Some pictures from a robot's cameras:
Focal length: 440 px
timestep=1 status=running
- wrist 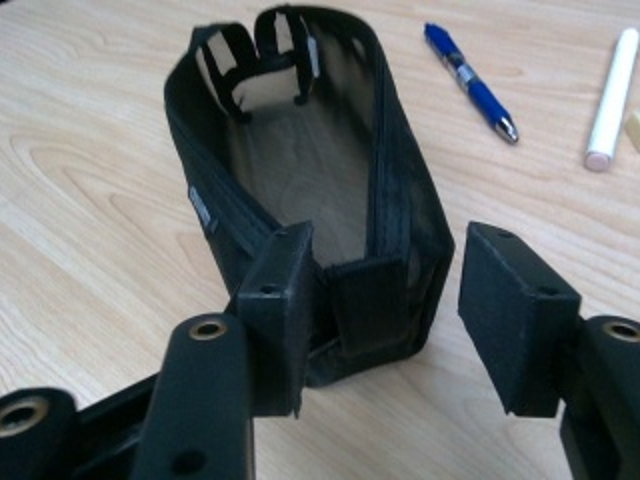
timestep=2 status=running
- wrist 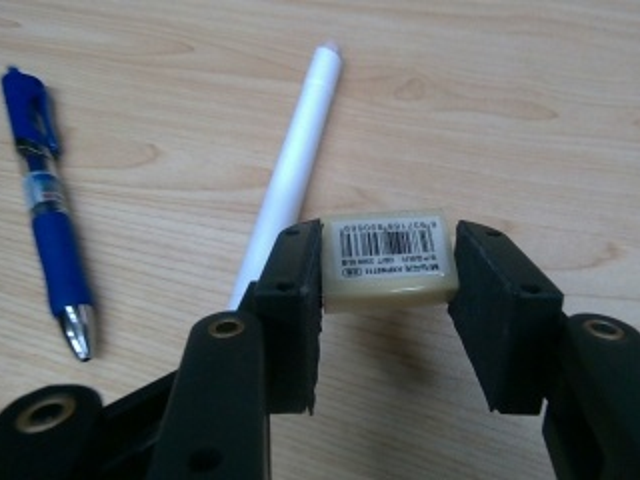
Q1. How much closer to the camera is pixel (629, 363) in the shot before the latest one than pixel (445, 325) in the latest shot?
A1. 2.7 inches.

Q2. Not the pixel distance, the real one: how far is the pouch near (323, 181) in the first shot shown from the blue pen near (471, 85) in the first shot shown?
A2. 4.6 inches.

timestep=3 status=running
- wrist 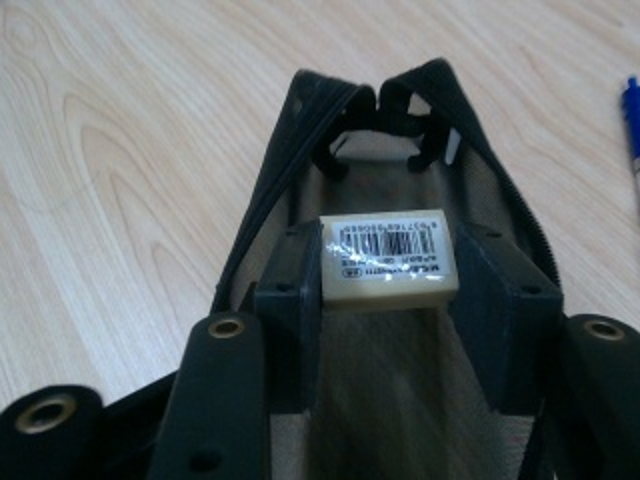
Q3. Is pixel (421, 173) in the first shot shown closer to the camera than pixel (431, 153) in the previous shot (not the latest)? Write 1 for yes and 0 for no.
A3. 1

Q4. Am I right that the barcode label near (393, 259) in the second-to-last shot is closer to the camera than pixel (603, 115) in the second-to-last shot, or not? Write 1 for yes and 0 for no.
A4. 1

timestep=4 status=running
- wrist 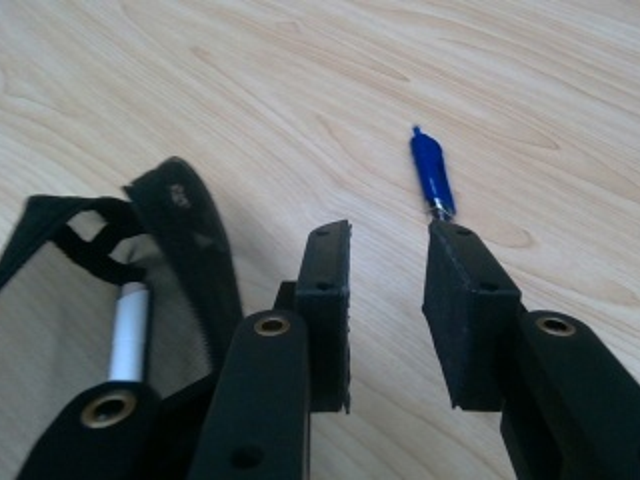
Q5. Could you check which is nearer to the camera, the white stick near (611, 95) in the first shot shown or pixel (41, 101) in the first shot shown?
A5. The white stick near (611, 95) in the first shot shown.

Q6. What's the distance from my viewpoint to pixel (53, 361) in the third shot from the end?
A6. 5.3 inches.

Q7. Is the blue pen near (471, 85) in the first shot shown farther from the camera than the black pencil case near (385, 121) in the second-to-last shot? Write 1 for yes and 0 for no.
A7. 1

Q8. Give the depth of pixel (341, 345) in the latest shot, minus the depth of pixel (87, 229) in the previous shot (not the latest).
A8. -5.5 inches.

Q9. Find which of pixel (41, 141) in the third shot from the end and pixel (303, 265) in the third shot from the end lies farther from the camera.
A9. Pixel (41, 141) in the third shot from the end.

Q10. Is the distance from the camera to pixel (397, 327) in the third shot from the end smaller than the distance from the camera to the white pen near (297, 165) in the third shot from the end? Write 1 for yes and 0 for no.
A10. 1

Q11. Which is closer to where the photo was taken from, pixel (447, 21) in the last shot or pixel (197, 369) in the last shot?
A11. Pixel (197, 369) in the last shot.

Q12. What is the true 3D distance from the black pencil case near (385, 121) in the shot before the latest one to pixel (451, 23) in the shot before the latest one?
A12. 4.5 inches.

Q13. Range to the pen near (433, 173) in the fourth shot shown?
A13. 8.5 inches.

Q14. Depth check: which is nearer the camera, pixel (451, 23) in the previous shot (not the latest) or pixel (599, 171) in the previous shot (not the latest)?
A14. Pixel (599, 171) in the previous shot (not the latest).

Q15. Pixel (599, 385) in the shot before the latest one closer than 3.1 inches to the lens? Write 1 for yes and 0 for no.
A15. 1

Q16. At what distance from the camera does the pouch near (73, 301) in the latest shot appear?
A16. 8.4 inches.

